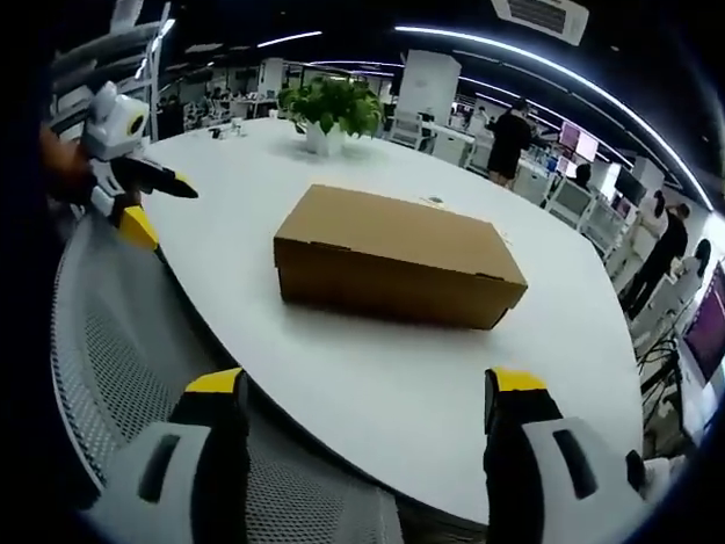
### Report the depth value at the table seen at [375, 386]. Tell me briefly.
Depth: 23.1 cm.

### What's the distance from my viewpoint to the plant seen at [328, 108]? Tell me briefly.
I'd estimate 65.2 cm.

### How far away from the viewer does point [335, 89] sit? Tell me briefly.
Point [335, 89] sits about 61.6 cm away.

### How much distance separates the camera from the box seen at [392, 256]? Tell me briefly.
Its depth is about 24.4 cm.

